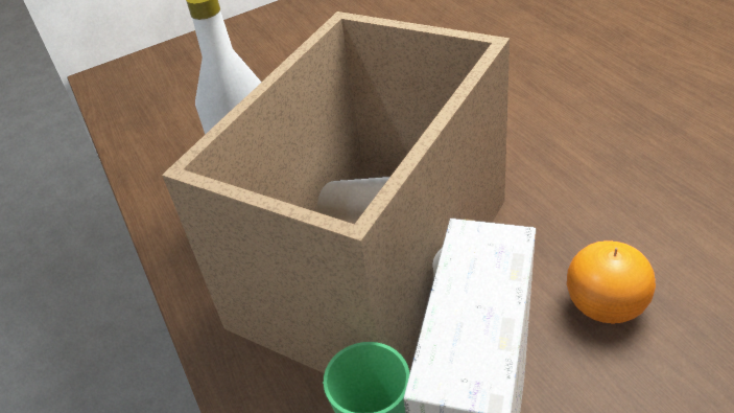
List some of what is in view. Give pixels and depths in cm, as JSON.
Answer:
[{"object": "cup", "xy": [368, 391], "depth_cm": 63.1}, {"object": "box", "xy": [472, 348], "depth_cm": 45.5}]

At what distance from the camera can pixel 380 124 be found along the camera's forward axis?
841 millimetres

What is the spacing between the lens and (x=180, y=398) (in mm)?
1444

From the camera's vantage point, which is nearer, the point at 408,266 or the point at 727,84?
the point at 408,266

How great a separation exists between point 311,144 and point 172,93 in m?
0.43

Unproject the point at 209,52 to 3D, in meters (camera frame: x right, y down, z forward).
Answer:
(-0.157, -0.153, 0.685)

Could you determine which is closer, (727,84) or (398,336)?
(398,336)

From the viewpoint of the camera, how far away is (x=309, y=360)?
2.257 feet

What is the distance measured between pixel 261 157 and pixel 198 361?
0.22 metres

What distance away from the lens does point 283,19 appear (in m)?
1.25

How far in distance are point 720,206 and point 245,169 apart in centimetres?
52.9

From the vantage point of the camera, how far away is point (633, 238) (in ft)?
2.55

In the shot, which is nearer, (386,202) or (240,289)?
(386,202)

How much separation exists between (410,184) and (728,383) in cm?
34.5

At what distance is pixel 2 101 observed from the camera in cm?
242.2

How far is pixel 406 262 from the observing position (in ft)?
1.99

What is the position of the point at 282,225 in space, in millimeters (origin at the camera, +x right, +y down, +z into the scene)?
(-67, 15, 551)

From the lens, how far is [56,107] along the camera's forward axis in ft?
7.72
